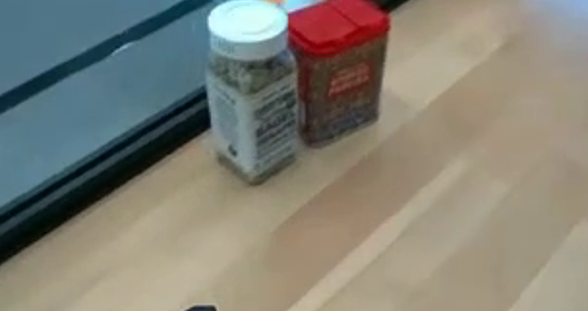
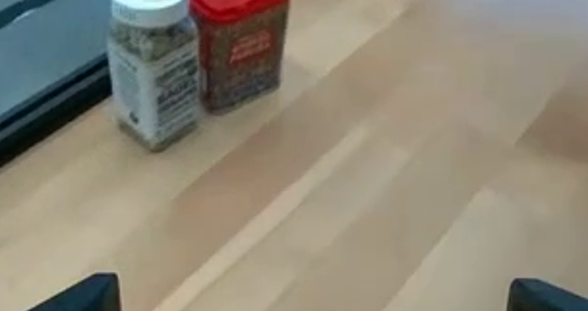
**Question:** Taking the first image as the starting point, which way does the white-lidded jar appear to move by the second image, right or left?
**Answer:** left

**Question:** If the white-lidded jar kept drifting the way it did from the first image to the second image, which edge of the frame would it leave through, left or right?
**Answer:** left

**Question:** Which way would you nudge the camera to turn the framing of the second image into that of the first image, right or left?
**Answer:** left

